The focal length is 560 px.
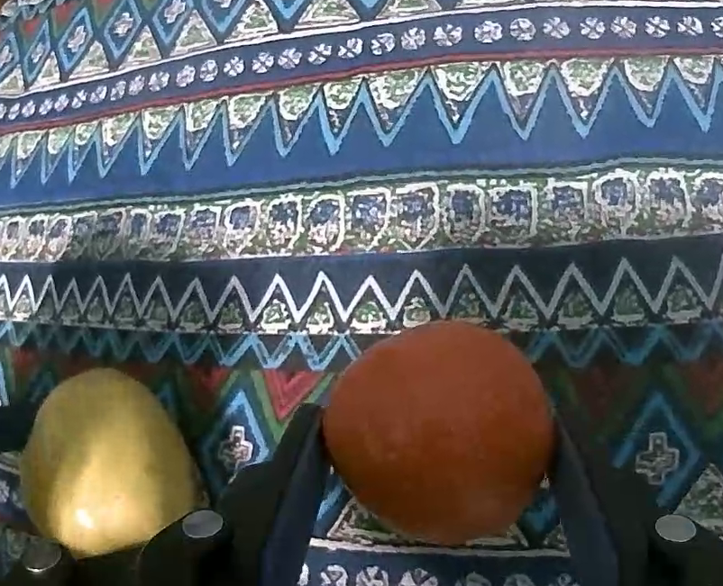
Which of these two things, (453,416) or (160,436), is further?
(160,436)

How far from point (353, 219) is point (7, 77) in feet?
0.872

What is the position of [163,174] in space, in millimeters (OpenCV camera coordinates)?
(-91, -53, 239)

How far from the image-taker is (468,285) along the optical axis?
18.6 cm

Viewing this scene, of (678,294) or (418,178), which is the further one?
(418,178)

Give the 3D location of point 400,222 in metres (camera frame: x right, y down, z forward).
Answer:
(0.014, -0.025, 0.201)

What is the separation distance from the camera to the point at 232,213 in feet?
0.732

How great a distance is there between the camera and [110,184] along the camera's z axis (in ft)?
0.811

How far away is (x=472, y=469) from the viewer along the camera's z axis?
95 millimetres

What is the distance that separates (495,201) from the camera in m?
0.191

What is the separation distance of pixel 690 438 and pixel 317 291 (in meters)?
0.138

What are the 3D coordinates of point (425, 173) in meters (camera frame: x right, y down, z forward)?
(0.023, -0.044, 0.202)

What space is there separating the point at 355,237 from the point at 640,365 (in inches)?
4.31

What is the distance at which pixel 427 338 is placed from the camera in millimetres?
111

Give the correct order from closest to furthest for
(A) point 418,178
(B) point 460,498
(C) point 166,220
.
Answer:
(B) point 460,498 < (A) point 418,178 < (C) point 166,220

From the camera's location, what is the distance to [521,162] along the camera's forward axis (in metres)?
0.192

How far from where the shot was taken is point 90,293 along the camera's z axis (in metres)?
0.233

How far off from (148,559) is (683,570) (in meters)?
0.078

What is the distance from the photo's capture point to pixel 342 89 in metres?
0.221

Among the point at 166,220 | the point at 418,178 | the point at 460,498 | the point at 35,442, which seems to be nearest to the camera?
the point at 460,498

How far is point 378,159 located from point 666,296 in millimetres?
116

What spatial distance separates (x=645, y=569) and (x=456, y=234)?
142 mm

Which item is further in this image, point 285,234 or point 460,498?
point 285,234
